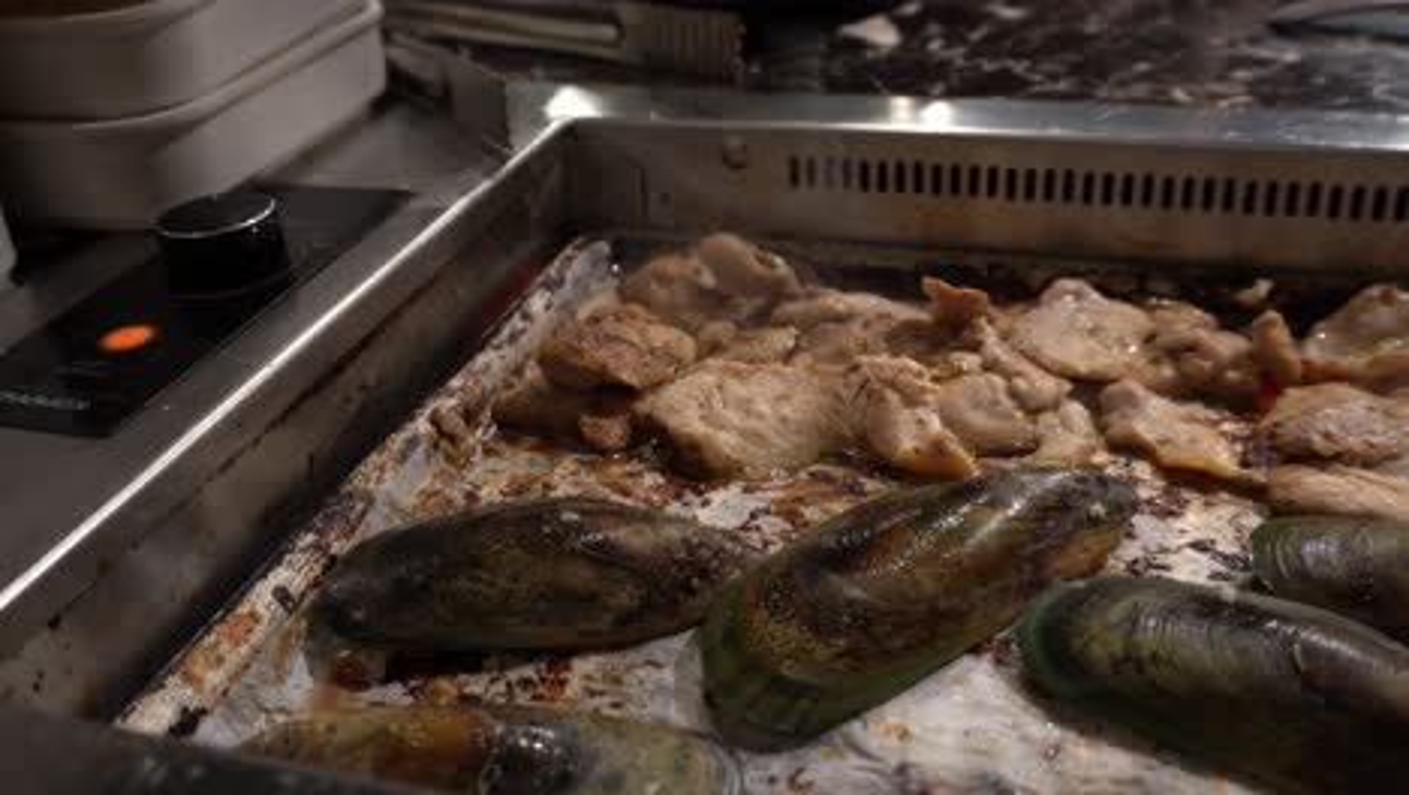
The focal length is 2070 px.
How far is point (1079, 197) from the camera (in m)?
0.722
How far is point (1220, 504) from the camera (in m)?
0.614
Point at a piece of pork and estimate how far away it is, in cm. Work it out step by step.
Location: (754, 417)
Edges: (639, 411), (853, 417)
Size in pixels = √((853 − 639)² + (417 − 411)²) = 214 px
True size ≈ 6.6 cm
Distance = focal length × true size / size in pixels = 2070 × 6.6 / 214 = 63.8 cm
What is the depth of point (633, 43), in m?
0.842
